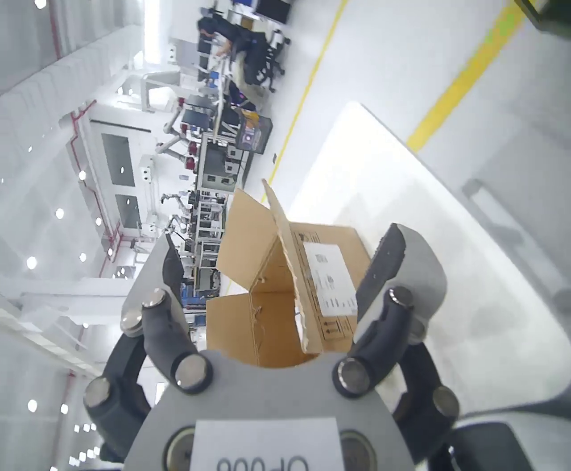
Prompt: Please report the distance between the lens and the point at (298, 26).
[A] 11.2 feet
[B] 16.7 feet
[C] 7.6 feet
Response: [C] 7.6 feet

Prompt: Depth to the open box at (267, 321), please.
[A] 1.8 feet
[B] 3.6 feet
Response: [A] 1.8 feet

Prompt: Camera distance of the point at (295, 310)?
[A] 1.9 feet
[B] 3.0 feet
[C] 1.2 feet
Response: [A] 1.9 feet

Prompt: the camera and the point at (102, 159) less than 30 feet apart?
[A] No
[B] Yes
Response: [B] Yes

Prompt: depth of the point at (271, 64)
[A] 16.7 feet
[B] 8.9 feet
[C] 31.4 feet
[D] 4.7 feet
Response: [B] 8.9 feet

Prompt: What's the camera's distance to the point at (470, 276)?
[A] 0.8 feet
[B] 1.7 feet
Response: [A] 0.8 feet

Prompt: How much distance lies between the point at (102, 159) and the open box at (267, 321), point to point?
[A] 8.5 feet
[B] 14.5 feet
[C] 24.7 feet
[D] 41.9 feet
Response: [C] 24.7 feet

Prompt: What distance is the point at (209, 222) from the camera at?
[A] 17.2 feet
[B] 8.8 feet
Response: [A] 17.2 feet

